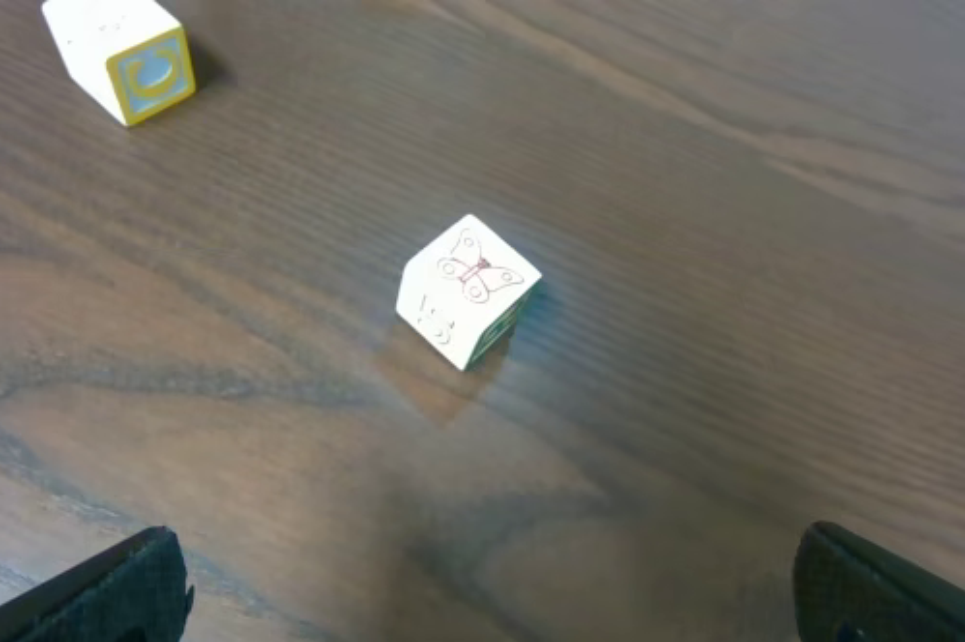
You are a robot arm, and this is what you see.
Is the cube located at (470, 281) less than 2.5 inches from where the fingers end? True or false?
false
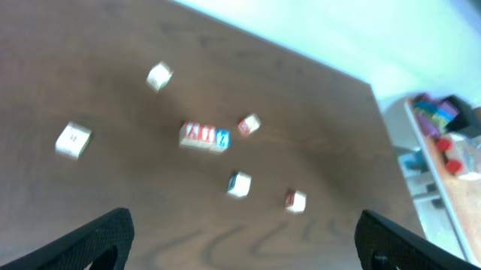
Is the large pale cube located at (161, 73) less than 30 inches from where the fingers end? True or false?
true
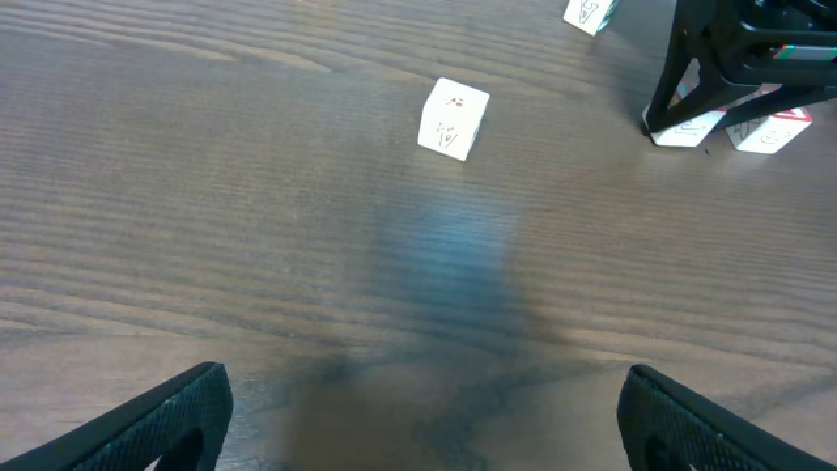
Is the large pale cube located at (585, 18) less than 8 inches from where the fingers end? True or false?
false
